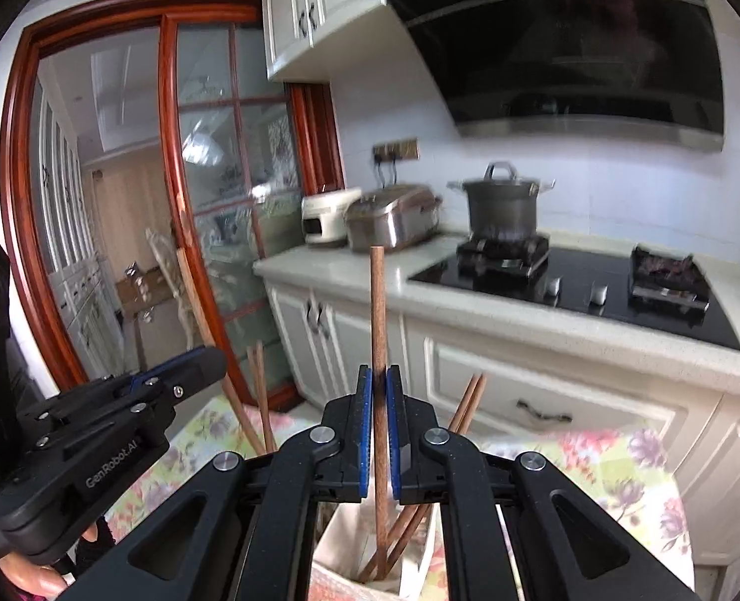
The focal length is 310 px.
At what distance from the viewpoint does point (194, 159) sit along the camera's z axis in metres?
1.080

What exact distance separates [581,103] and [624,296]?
53.7 cm

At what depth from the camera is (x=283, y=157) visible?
140.6 cm

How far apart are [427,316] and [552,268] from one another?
1.184 feet

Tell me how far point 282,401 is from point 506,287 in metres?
1.354

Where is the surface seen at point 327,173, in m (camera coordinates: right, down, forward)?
(-0.224, -0.661, 1.501)

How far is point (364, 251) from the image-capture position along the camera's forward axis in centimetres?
104.6

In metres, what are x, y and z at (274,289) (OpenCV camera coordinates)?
(-0.390, -0.044, 1.214)

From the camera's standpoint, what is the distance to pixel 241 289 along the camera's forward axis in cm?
139.5

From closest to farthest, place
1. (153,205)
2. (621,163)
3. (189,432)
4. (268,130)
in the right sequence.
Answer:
(189,432), (621,163), (268,130), (153,205)

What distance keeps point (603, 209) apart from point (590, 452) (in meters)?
0.790

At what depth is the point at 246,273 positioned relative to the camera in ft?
4.604

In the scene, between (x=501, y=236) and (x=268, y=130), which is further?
(x=268, y=130)

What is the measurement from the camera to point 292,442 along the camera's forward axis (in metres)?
0.076

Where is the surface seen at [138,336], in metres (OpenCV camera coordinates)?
(-2.796, 0.431, 2.915)

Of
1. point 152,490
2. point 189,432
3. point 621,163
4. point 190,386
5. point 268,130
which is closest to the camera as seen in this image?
point 190,386

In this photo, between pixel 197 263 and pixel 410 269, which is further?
pixel 197 263

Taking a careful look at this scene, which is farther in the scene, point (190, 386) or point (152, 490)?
point (152, 490)

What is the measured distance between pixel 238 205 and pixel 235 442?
3.802ft

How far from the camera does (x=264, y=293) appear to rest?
4.923 ft

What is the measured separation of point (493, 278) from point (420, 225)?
41.9 centimetres

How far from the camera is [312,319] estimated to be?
1.075 metres

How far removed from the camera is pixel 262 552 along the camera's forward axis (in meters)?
0.040
